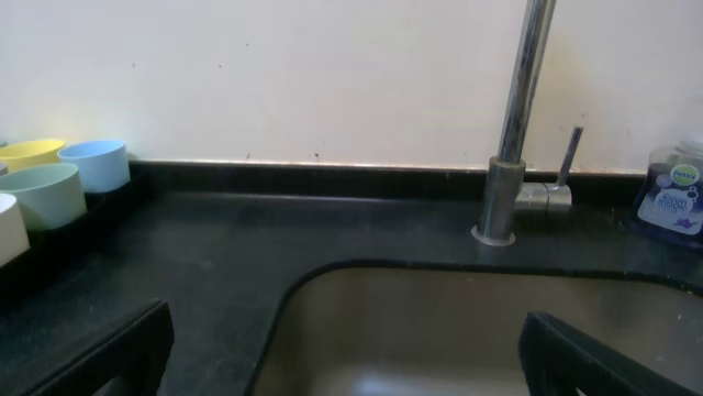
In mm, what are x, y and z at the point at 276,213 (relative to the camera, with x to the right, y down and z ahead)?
(-95, 16, 468)

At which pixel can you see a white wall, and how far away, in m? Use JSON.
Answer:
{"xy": [328, 76], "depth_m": 0.452}

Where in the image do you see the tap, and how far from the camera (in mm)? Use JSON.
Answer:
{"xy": [516, 131], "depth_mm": 358}

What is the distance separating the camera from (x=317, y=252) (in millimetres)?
390

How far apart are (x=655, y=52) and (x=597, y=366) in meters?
0.499

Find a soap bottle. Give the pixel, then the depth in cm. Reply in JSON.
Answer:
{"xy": [671, 204], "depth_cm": 38.8}

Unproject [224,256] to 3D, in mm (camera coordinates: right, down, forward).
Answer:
(-134, 59, 386)

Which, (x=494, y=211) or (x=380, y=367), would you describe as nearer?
(x=380, y=367)

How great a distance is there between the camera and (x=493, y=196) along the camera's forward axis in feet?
1.259

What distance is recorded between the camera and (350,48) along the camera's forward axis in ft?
1.431

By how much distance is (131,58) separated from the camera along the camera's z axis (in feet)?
1.518

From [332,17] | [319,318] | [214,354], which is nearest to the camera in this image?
[214,354]

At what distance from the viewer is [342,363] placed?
319mm

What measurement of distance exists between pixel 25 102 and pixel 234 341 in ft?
1.611

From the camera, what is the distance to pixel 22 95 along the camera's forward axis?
0.497 meters

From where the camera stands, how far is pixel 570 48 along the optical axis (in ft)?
1.363

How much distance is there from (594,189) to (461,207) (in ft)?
0.565

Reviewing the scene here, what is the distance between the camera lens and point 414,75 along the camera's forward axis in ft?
1.454

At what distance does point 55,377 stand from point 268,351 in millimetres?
228

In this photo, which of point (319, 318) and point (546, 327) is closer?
point (546, 327)
